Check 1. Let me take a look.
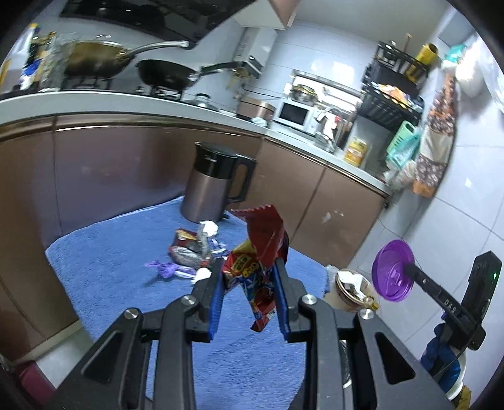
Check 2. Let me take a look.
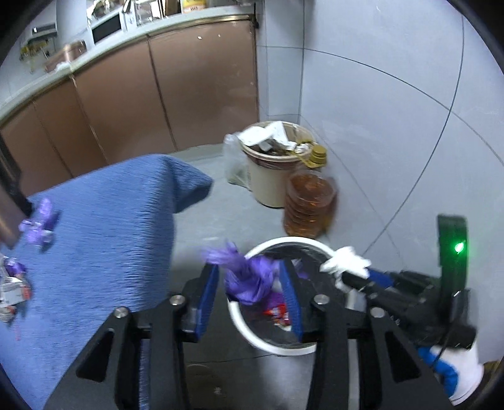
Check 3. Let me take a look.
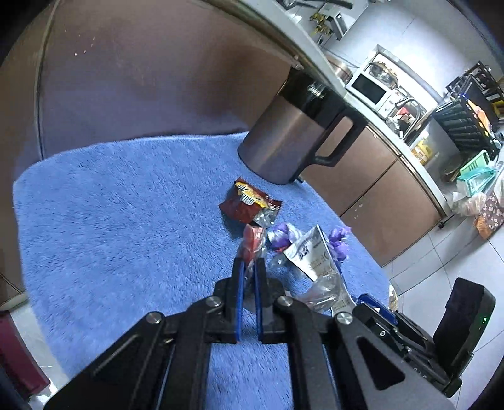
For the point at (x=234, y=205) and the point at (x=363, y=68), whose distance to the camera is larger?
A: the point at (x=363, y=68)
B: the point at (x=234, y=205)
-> A: the point at (x=363, y=68)
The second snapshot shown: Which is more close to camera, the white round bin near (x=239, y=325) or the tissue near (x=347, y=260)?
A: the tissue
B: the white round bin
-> A: the tissue
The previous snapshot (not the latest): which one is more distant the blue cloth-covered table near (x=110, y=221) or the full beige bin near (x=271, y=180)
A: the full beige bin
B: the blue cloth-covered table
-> A: the full beige bin
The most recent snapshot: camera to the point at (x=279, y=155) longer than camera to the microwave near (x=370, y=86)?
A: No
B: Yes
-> A: No
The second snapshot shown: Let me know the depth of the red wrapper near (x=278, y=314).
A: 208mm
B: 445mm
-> B: 445mm
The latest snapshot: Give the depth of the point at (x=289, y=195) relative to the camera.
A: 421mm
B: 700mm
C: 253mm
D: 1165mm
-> A: 421mm
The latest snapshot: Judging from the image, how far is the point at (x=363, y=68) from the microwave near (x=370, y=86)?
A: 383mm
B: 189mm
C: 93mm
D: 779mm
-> B: 189mm
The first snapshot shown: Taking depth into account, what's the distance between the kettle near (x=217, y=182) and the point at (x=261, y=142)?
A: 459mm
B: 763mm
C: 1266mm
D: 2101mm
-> B: 763mm
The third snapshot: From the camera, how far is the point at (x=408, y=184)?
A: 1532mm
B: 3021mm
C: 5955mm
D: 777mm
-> D: 777mm
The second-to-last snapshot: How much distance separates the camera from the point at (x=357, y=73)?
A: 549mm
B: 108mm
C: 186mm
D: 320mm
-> D: 320mm
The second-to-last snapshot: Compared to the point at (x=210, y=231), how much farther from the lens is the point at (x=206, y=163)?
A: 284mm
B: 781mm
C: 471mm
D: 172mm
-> A: 284mm
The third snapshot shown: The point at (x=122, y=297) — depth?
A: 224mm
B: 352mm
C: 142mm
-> C: 142mm
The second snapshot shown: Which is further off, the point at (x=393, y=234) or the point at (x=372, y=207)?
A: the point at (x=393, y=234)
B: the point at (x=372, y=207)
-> B: the point at (x=372, y=207)
